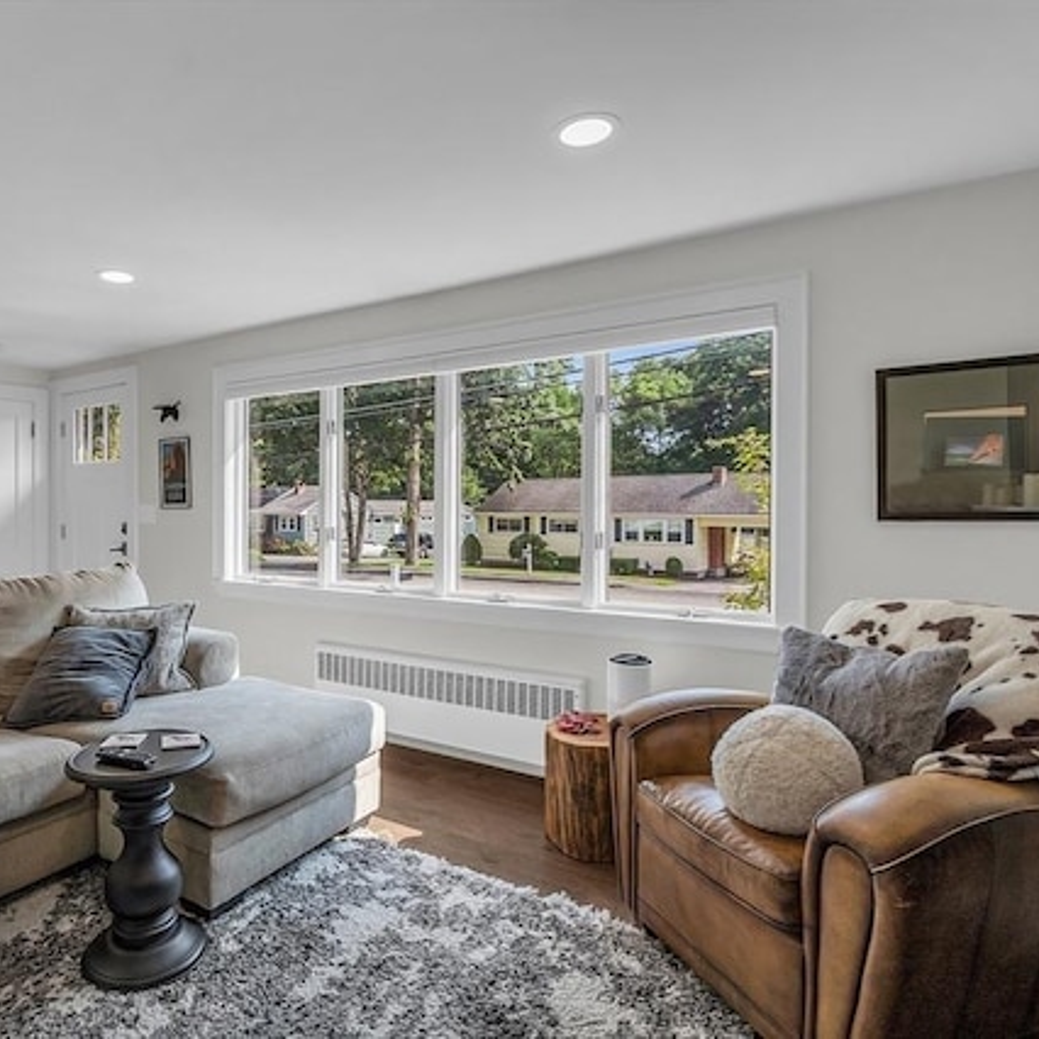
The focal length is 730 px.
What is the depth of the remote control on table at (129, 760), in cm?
193.0
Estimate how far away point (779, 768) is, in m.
1.671
